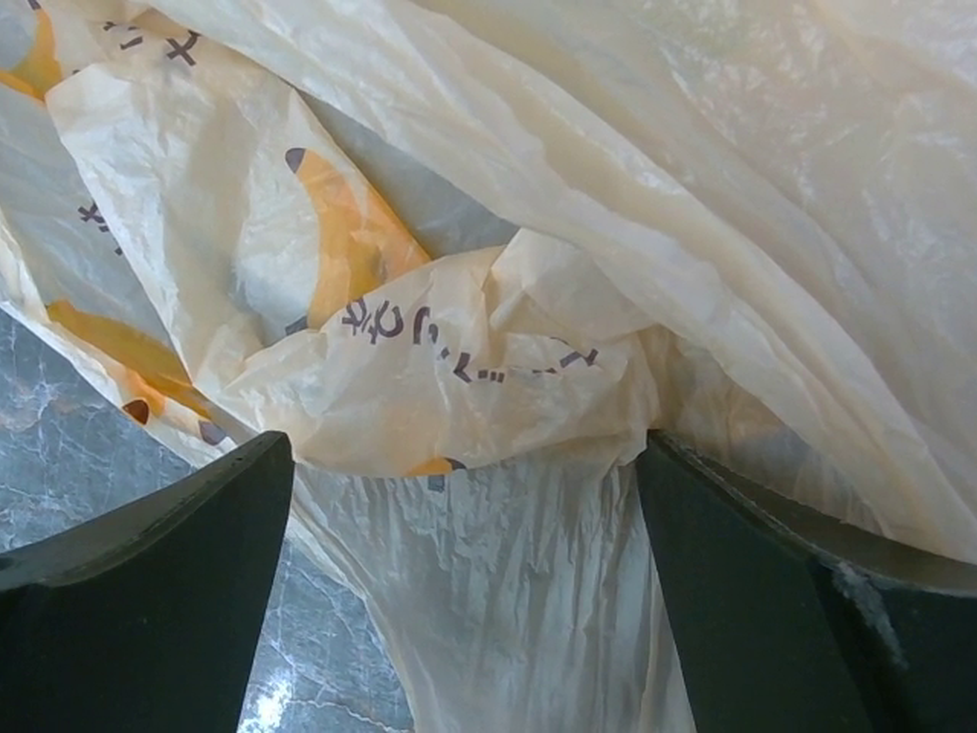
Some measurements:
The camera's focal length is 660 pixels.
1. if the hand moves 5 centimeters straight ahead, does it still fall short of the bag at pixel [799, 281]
Nope.
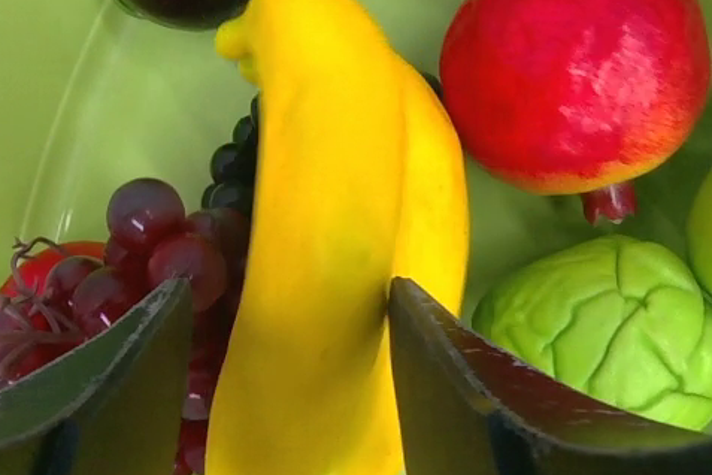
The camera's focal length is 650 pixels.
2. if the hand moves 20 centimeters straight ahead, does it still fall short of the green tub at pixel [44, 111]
Nope.
